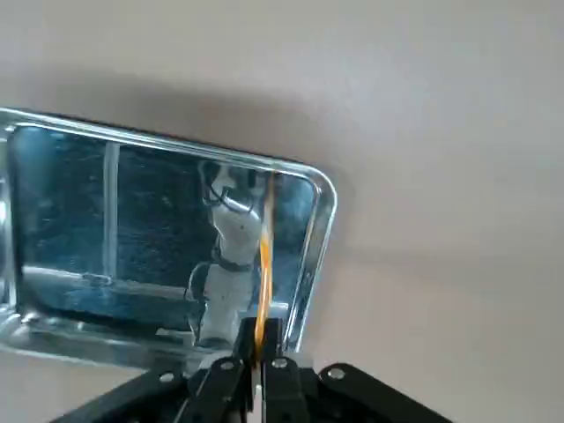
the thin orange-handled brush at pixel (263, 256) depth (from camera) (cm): 21.7
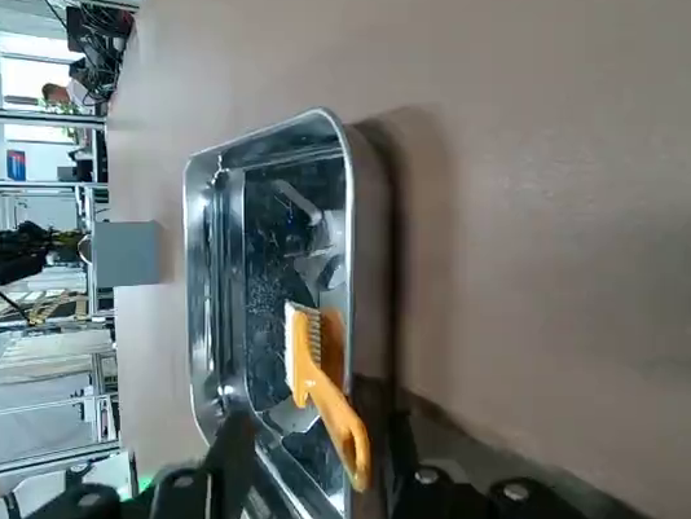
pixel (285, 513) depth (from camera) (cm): 26.9
